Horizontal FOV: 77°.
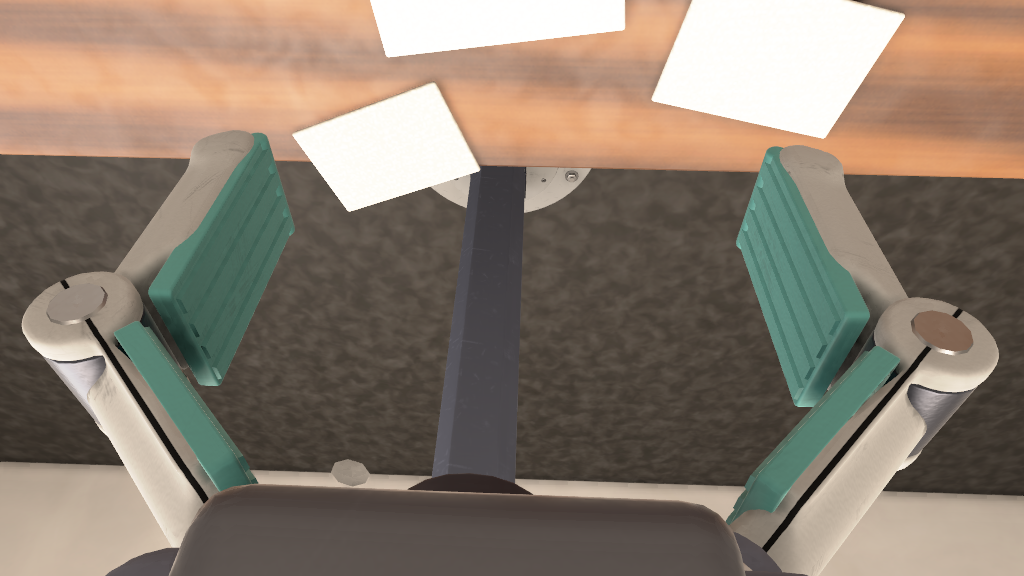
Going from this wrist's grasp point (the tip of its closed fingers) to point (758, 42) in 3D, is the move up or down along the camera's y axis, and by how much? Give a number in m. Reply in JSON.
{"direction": "up", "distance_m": 0.099}

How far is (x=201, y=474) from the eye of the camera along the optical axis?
78 mm

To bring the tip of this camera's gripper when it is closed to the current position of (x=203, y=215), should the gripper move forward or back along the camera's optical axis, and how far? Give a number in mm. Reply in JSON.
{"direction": "back", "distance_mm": 26}

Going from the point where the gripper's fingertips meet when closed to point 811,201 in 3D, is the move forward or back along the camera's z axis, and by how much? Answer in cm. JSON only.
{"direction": "back", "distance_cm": 2.3}

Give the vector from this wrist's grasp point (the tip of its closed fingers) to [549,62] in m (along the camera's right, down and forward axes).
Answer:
(0.019, -0.094, 0.196)

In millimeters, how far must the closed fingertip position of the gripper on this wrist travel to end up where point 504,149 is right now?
242

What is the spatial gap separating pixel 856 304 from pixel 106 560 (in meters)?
2.423

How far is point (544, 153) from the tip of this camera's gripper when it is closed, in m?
0.243

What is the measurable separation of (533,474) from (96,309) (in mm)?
2152

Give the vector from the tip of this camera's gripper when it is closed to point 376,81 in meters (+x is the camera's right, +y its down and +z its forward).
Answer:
(-0.072, -0.088, 0.207)

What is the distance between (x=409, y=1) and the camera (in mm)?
308

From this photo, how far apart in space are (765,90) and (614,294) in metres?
1.196

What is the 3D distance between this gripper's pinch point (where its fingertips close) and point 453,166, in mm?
248

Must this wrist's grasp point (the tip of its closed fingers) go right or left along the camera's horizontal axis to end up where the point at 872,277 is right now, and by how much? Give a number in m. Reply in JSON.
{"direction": "right", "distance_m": 0.054}

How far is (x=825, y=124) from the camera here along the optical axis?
34.8 cm

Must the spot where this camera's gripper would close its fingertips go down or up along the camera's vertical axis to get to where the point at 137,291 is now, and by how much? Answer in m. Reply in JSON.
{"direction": "down", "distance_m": 0.021}

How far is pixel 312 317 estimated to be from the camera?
161.6cm

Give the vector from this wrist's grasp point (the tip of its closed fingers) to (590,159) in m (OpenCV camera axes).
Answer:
(0.044, -0.053, 0.238)

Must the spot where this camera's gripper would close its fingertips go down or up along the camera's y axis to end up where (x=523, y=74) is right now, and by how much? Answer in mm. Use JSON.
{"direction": "up", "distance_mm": 89}

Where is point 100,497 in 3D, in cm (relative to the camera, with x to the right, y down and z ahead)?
(-134.1, 68.3, 211.8)
